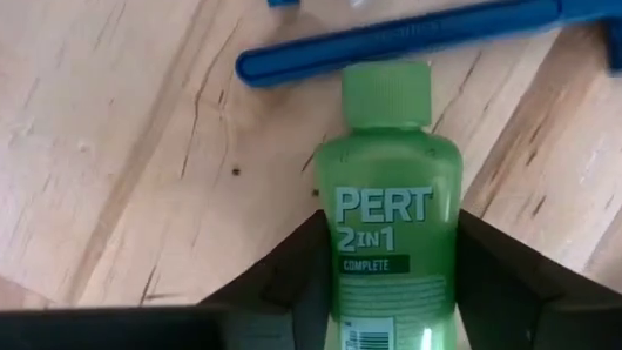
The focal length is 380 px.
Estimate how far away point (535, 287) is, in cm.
6.2
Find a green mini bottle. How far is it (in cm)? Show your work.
Position in the image: (389, 168)
Edge pixels: (326, 215), (457, 215)
Size in pixels = 457 - 326 = 131 px
Real size ≈ 3.1 cm
Depth = focal length · real size / size in pixels = 380 · 3.1 / 131 = 9.0 cm
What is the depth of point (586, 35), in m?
0.110
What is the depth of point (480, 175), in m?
0.114
